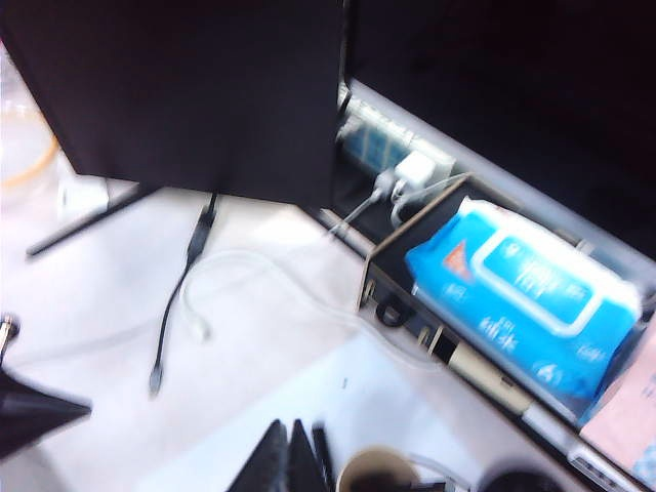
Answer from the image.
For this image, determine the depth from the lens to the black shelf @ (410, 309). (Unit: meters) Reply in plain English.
Relative to the camera, the black shelf @ (410, 309) sits at a depth of 0.511 meters.
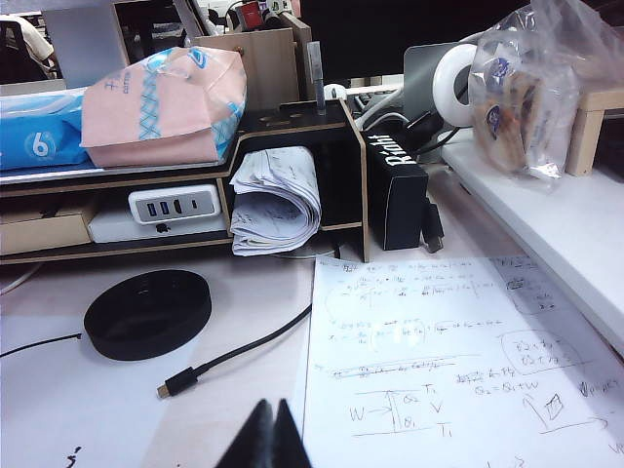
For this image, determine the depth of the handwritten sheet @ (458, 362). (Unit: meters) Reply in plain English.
Relative to the camera, the handwritten sheet @ (458, 362) sits at a depth of 0.310 meters.
